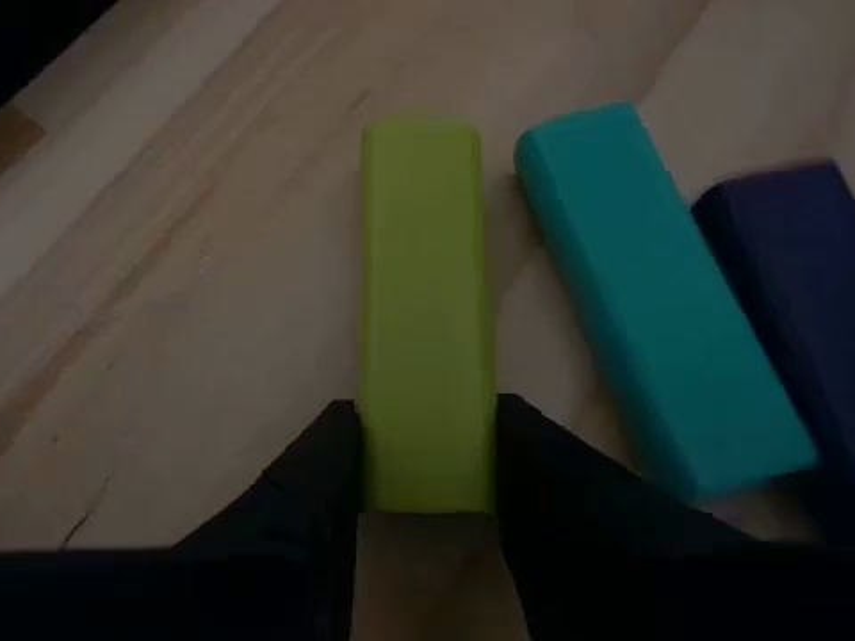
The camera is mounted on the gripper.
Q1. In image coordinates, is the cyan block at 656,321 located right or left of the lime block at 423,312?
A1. right

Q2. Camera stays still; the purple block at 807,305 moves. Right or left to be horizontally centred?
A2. left

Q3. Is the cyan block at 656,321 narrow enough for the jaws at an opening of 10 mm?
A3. No.

